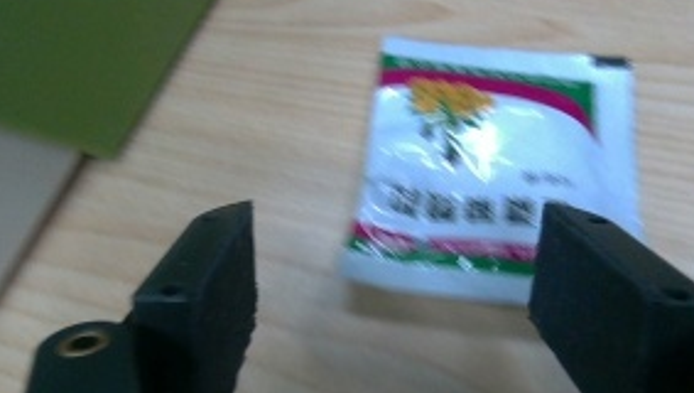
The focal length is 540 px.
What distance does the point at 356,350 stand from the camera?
0.400 ft

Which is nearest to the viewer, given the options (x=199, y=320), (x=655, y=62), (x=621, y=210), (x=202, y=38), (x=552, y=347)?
(x=199, y=320)

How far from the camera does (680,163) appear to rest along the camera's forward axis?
0.138 meters

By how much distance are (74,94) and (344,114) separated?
72 millimetres

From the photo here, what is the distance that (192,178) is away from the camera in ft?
0.492

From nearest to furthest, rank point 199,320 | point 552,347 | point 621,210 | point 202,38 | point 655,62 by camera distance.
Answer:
point 199,320 < point 552,347 < point 621,210 < point 655,62 < point 202,38

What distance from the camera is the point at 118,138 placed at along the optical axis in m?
0.153

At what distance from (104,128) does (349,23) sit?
0.271ft

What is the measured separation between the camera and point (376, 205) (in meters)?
0.131

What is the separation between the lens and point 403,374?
0.389 feet

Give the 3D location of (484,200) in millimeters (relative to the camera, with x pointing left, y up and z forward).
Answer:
(-33, -1, 129)

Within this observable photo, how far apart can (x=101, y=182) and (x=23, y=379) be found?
0.181 ft

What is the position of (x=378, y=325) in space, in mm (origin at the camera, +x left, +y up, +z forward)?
(-7, -30, 124)

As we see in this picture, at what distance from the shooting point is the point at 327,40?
173mm

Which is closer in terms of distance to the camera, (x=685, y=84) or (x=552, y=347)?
(x=552, y=347)

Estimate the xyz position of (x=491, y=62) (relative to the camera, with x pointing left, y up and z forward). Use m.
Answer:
(-0.042, 0.039, 0.156)

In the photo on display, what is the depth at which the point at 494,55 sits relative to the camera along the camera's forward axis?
159mm

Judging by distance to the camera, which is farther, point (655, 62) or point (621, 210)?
point (655, 62)

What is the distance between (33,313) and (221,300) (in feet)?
0.275

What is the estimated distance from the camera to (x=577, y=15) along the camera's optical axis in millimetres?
168

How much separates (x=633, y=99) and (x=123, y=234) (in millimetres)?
145

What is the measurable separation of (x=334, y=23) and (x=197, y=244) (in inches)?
4.57

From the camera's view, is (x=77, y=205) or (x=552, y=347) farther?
(x=77, y=205)
